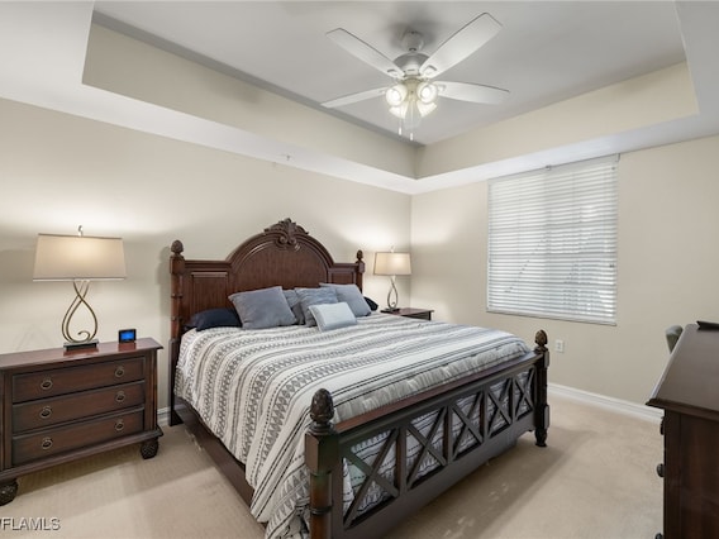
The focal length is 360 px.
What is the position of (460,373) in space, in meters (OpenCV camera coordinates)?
(0.58, 0.60, 2.07)

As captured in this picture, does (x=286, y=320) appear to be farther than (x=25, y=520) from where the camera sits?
Yes

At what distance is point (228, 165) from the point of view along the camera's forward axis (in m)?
3.49

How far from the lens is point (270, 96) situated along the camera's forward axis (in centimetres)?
315

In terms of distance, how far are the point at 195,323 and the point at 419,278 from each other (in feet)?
9.79

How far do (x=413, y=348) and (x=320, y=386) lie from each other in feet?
2.67

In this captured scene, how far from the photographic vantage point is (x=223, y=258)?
11.4 ft

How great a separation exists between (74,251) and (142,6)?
59.7 inches

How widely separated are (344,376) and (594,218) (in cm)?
304

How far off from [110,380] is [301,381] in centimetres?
153

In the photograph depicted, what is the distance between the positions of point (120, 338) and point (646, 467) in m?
3.69

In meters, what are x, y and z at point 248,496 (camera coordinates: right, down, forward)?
(-0.56, 1.16, 1.89)

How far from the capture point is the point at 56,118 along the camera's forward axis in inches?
106

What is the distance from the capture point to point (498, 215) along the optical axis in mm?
4185

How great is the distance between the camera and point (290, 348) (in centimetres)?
231

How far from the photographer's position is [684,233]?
2894mm

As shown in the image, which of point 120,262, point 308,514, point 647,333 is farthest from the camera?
point 647,333

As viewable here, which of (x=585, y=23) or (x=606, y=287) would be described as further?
(x=606, y=287)

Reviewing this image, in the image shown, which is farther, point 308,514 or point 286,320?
point 286,320

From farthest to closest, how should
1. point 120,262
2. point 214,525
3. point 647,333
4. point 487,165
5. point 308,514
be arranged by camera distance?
1. point 487,165
2. point 647,333
3. point 120,262
4. point 214,525
5. point 308,514

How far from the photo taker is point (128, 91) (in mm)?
2481

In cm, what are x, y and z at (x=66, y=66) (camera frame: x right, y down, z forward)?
(-168, -117, 218)

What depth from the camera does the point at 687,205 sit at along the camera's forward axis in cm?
287
